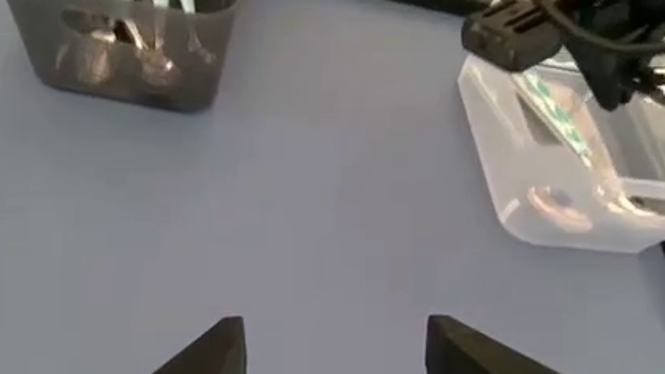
Tell me how far into the scene the dark grey bin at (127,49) sits, measured from the camera. Answer in a sentence. Answer: The distance between the lens and the dark grey bin is 30.4 cm.
Please state the horizontal and vertical adjustment that aligns the gripper's axis with the dark grey bin. Answer in a sentence. Answer: Pointing the fingers straight at the dark grey bin calls for a shift of 10.3 cm left and 6.4 cm up.
